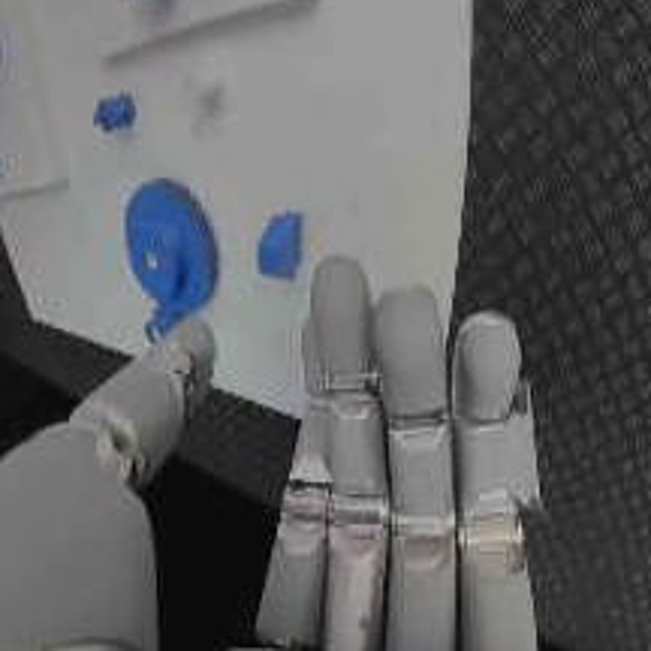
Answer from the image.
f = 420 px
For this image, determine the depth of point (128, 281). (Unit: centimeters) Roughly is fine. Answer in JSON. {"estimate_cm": 26}
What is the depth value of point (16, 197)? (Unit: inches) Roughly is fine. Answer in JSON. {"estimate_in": 11}
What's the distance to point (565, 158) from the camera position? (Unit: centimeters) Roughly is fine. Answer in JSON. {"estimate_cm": 13}
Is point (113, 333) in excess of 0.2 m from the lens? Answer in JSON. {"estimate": true}
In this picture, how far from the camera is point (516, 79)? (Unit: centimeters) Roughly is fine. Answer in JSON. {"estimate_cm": 13}
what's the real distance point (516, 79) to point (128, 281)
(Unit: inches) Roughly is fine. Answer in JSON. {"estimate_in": 9}
